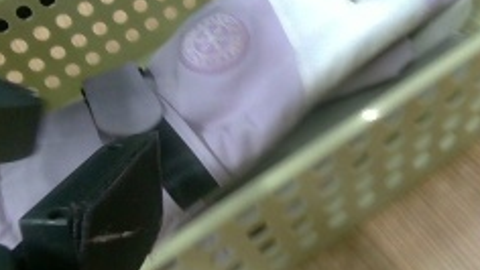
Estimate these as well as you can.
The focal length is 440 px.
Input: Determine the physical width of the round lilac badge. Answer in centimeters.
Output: 2.9 cm.
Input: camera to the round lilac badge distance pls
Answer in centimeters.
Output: 19.0 cm.
